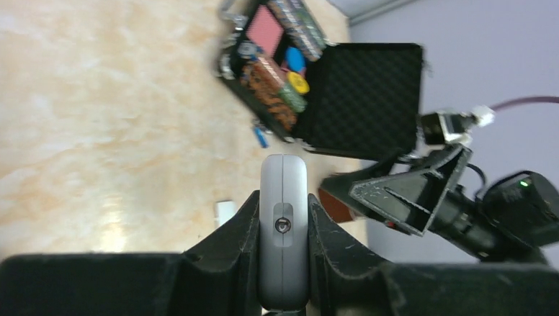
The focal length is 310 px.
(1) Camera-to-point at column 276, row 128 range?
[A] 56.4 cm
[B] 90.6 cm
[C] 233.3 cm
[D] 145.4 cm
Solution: [A]
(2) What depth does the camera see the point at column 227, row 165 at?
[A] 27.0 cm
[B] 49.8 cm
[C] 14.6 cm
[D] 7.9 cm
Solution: [B]
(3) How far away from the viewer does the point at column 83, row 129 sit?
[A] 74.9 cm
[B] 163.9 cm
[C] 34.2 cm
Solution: [C]
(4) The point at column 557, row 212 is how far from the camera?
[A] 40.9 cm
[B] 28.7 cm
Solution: [B]
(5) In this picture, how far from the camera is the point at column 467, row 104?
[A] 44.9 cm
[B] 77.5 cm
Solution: [B]
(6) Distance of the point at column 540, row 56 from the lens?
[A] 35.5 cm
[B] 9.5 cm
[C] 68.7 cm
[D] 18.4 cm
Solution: [C]
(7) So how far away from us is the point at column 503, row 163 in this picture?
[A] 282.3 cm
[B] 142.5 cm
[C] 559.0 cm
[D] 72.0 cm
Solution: [D]
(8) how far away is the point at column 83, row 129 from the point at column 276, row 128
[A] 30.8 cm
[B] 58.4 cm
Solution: [A]
